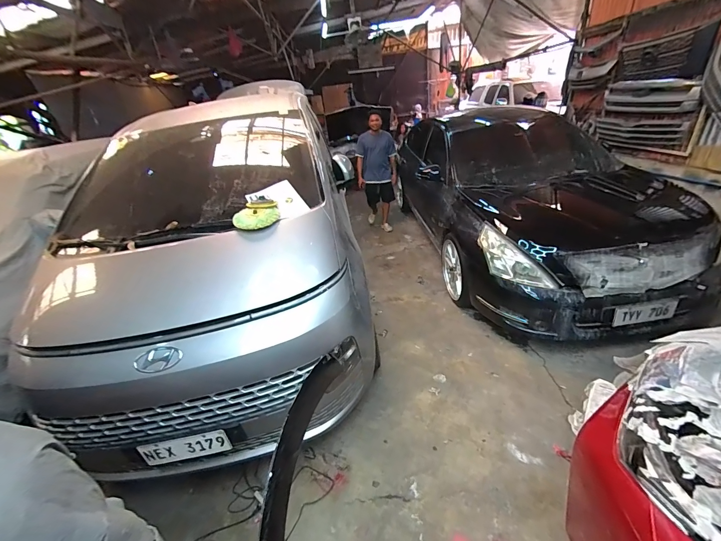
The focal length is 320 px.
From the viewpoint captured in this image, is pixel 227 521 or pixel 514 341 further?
pixel 514 341

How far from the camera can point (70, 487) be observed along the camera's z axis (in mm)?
607

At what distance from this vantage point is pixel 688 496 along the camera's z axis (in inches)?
23.63

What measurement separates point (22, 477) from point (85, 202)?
7.352ft

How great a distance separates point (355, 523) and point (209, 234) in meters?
1.70

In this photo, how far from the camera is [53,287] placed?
2.01 metres

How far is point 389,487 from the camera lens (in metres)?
1.69

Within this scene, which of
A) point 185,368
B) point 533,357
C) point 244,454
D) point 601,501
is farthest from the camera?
point 533,357

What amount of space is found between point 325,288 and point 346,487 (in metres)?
1.08

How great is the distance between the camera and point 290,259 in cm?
205.3

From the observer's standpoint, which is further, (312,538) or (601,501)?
(312,538)

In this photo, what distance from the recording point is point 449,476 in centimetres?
168.5

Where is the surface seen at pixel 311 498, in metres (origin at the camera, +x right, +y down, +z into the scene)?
(-0.262, 1.207, 1.714)

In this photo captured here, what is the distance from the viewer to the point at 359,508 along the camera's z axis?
161.3 centimetres

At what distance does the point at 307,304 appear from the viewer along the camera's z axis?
1672 millimetres

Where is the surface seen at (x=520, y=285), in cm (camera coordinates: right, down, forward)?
(112.3, 10.6, 227.5)

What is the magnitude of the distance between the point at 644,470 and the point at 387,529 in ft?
4.00

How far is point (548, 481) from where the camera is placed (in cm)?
159.3

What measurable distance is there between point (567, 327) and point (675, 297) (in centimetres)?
64.8

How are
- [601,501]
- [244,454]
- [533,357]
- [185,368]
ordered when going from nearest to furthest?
[601,501] → [185,368] → [244,454] → [533,357]

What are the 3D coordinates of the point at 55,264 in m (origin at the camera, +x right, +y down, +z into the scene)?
(-1.898, -0.036, 2.013)

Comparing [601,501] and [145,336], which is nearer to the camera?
[601,501]

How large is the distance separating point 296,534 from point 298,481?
0.26 m
